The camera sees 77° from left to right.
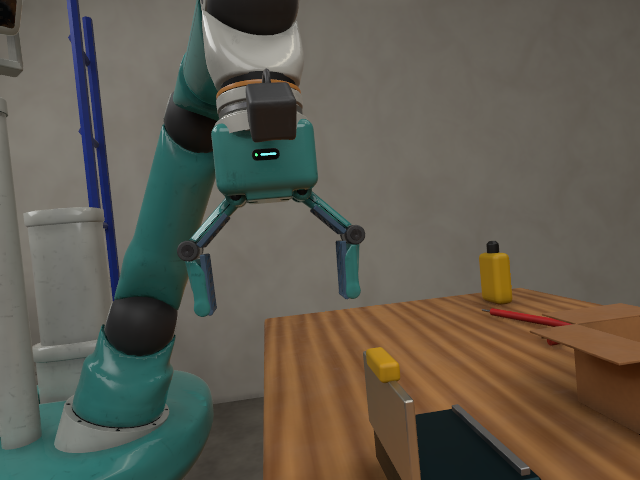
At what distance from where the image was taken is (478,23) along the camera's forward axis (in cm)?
295.6

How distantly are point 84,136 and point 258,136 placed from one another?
6.857 ft

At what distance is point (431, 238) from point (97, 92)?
90.92 inches

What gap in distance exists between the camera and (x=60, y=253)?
2.614 ft

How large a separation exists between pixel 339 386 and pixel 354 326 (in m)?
0.374

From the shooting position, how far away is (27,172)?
100.78 inches

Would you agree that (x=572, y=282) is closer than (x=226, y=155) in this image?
No

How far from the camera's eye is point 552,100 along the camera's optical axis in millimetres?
3045

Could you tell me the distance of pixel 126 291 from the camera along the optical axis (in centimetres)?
60.8

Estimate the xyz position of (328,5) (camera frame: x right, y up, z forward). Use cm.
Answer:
(5.9, 163.8, 280.4)

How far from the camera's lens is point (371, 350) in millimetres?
371

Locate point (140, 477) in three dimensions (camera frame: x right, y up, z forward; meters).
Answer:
(-0.251, -0.333, 0.562)

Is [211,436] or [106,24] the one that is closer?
[211,436]

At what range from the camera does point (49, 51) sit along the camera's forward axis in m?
2.567

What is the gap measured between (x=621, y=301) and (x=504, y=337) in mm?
3092

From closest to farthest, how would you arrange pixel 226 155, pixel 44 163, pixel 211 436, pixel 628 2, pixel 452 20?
pixel 226 155
pixel 211 436
pixel 44 163
pixel 452 20
pixel 628 2

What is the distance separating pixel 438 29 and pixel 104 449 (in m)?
3.191

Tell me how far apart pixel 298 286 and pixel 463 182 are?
142.9 cm

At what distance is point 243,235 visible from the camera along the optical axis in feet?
9.018

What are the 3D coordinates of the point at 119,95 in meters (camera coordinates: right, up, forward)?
(-1.312, 0.945, 2.628)

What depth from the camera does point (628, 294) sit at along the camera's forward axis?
3.158 meters

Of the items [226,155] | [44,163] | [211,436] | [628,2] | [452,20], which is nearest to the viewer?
[226,155]

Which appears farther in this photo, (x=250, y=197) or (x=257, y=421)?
(x=257, y=421)
